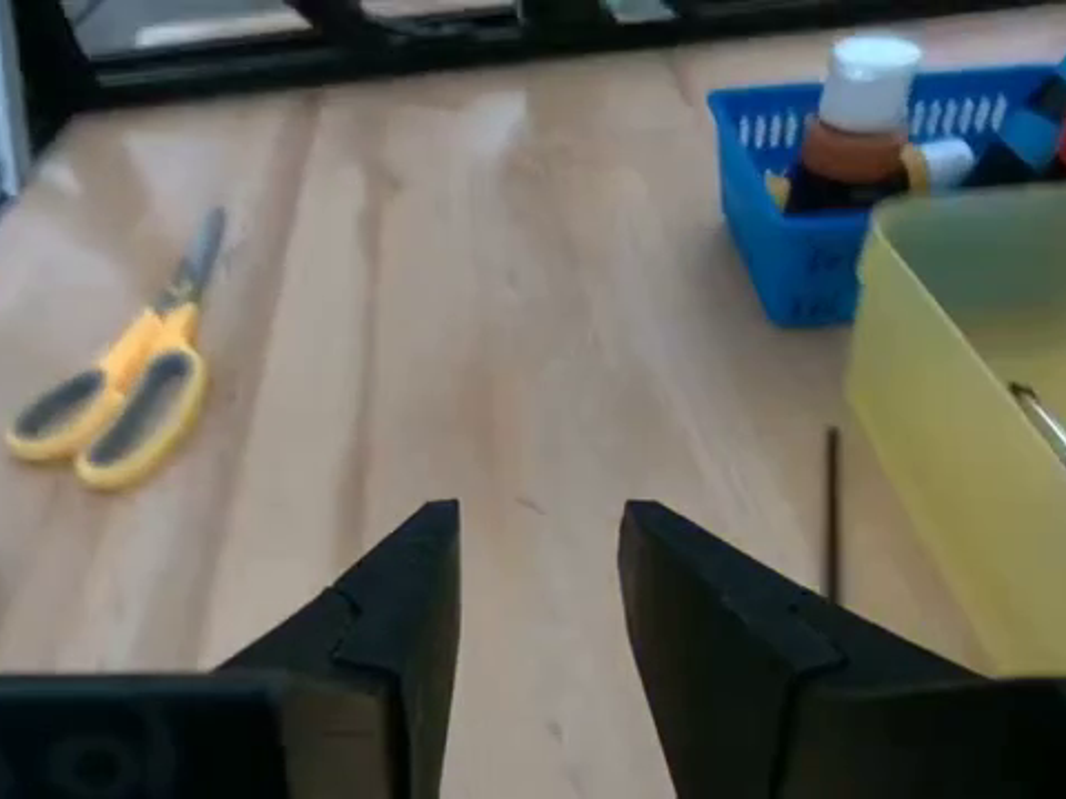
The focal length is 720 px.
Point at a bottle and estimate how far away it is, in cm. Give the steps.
Position in the image: (847, 176)
Edges: (811, 117), (904, 137)
Span in the image = √((904 - 811)² + (137 - 117)²) = 95 px
Real span ≈ 3.1 cm
Depth = focal length × real span / span in the image = 720 × 3.1 / 95 = 23.5 cm
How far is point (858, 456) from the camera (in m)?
0.25
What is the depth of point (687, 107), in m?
0.44
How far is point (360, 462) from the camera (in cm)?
26.5
